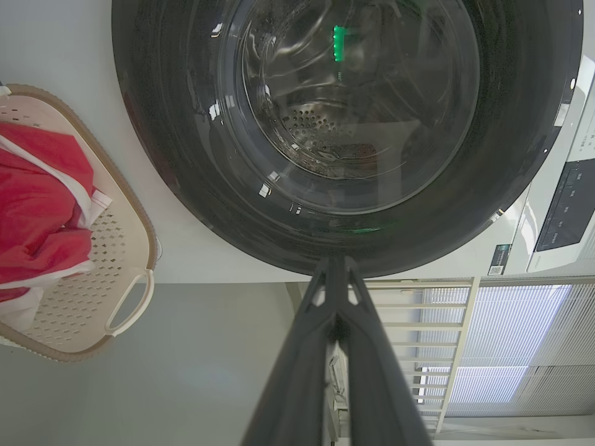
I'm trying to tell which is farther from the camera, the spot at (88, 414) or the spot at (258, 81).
The spot at (88, 414).
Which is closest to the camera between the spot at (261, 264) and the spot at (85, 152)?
The spot at (85, 152).
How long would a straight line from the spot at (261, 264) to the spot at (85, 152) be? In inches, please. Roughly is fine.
Roughly 11in.
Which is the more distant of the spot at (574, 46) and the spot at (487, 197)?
The spot at (487, 197).
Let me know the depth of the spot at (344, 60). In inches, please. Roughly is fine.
Roughly 14in.
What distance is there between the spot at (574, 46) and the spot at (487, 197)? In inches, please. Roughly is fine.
Roughly 7in.
